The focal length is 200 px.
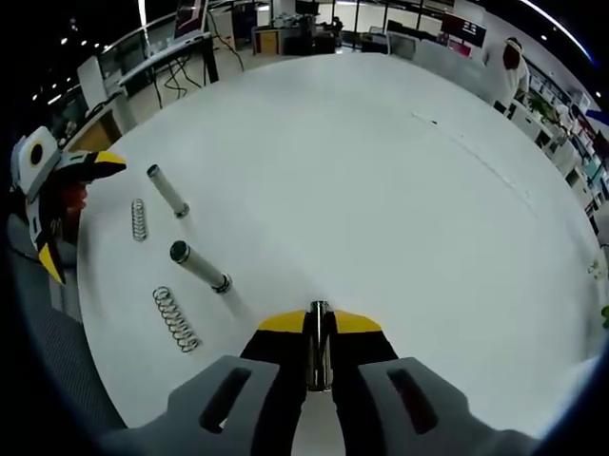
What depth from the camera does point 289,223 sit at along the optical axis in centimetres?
16.1

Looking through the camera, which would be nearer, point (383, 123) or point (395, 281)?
point (395, 281)

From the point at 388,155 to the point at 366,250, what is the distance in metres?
0.13

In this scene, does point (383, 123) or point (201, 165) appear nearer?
point (201, 165)

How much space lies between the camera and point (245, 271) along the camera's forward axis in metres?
0.14

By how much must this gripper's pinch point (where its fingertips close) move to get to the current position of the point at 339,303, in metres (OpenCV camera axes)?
(0.014, -0.009, 0.002)

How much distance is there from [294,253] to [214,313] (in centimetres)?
7.5

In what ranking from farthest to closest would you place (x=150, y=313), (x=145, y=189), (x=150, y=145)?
(x=150, y=145) → (x=145, y=189) → (x=150, y=313)

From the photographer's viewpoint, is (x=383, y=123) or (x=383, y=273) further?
(x=383, y=123)

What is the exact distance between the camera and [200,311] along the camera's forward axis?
0.12 meters

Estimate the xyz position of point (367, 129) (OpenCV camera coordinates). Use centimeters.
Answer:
(7.4, -12.8, 24.2)

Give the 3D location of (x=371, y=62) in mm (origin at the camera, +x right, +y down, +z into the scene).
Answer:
(208, -573, 514)

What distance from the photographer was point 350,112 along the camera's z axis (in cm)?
27.0

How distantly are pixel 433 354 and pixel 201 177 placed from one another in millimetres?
271

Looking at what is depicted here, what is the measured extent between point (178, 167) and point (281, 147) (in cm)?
13.5

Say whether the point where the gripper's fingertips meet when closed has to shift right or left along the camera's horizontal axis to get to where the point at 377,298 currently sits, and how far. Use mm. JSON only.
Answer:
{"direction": "right", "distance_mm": 41}

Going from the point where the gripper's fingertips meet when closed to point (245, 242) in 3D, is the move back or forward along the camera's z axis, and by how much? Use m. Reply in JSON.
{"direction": "forward", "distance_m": 0.026}

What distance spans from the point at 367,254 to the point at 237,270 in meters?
0.10

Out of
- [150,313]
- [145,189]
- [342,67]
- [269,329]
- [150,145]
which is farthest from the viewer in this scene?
[342,67]

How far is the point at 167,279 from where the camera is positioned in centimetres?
13.2

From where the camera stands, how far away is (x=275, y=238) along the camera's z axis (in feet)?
0.51

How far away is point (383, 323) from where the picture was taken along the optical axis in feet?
0.39

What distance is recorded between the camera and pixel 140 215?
16.4 cm

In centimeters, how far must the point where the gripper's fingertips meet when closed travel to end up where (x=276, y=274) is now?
4.2

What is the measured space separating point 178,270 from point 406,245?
0.19 meters

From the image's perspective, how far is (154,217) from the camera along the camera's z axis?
16.6cm

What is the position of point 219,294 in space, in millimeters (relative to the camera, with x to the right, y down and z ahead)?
(-67, 51, 129)
